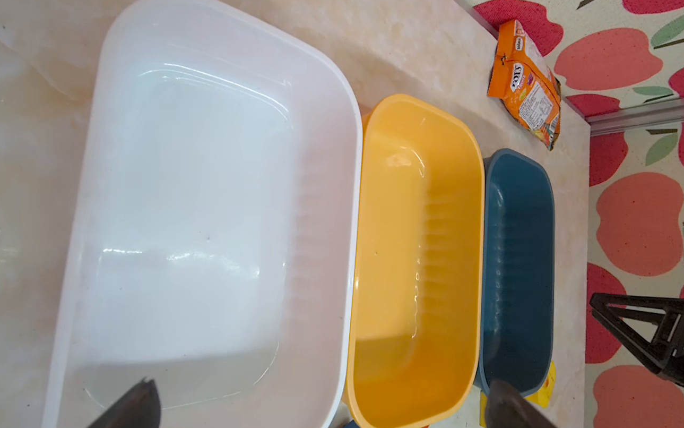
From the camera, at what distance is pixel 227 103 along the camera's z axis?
0.834 ft

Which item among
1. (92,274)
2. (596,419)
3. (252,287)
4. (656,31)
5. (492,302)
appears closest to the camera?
(92,274)

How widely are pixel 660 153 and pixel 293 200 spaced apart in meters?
0.791

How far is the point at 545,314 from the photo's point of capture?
0.457 metres

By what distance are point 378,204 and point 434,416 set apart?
0.575ft

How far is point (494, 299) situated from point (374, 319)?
0.729 feet

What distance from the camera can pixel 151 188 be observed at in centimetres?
22.3

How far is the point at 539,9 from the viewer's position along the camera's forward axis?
0.515 m

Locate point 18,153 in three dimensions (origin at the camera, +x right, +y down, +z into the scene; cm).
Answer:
(-17.6, -3.1, 18.3)

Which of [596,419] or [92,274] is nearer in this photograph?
[92,274]

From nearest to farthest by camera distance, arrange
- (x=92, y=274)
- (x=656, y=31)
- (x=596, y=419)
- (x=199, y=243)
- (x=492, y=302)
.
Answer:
1. (x=92, y=274)
2. (x=199, y=243)
3. (x=492, y=302)
4. (x=656, y=31)
5. (x=596, y=419)

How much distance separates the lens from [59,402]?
0.474 ft

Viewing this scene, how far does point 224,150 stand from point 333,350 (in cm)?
15.3

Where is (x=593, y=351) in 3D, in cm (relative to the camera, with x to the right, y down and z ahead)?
(49.3, 25.1, 74.7)

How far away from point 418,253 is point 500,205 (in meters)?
0.179

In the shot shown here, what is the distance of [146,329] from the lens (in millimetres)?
222

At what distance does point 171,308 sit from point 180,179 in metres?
0.080

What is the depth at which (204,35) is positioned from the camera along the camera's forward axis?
206 mm

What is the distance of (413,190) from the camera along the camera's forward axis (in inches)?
15.22

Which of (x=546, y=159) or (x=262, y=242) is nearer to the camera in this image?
(x=262, y=242)

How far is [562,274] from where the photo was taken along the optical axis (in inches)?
25.41

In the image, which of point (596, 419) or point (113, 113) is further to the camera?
point (596, 419)

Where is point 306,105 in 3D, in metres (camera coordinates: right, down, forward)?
(-0.028, -0.079, 0.273)
